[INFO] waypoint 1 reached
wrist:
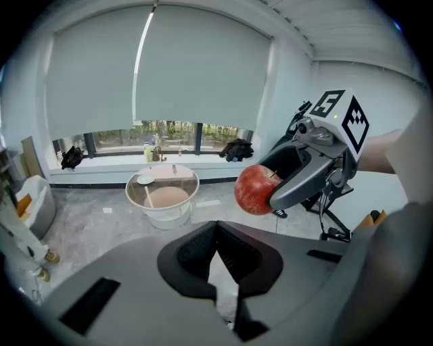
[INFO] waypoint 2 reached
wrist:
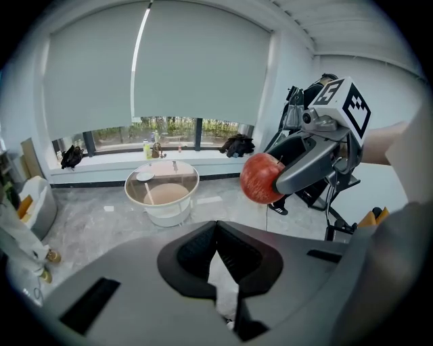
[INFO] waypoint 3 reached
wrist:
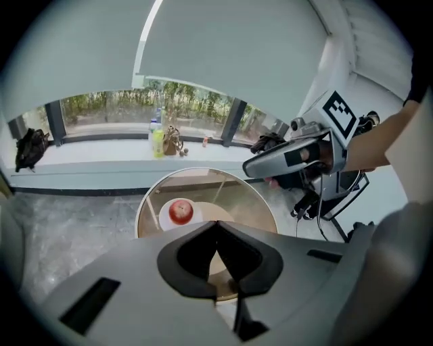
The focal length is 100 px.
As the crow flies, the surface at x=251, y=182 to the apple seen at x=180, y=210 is 1.38 m.
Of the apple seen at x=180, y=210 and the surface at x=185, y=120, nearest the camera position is the apple seen at x=180, y=210.
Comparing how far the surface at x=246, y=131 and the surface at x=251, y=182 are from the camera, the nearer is the surface at x=246, y=131.
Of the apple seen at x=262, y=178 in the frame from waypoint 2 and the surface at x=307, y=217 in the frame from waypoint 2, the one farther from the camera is the surface at x=307, y=217 in the frame from waypoint 2.
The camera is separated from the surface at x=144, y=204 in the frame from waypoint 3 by 0.36 m.
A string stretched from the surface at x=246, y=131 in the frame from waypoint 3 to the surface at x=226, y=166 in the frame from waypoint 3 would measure 0.67 m.
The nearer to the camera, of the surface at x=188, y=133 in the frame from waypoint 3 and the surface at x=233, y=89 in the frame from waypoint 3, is the surface at x=233, y=89 in the frame from waypoint 3.
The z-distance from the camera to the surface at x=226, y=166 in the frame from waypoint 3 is 1.02 m.
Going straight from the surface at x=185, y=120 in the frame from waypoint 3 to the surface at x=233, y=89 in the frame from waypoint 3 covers 0.55 m.
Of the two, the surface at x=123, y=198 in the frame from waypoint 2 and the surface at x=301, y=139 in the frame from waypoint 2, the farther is the surface at x=123, y=198 in the frame from waypoint 2.
